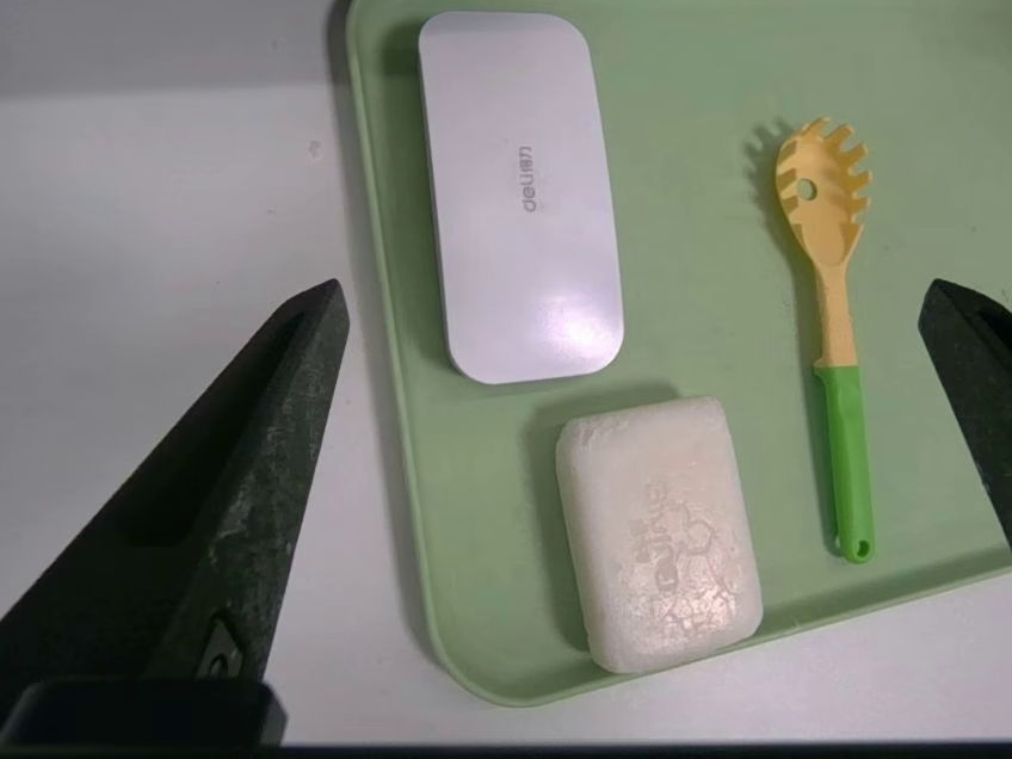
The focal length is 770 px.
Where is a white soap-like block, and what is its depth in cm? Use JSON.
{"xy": [665, 566], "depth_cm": 25.7}
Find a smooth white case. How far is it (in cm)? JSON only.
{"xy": [506, 68], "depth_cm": 26.5}
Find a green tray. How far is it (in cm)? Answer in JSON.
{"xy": [979, 65], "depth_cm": 36.3}
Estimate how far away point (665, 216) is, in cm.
30.7
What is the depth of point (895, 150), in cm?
34.3
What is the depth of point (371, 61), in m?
0.285
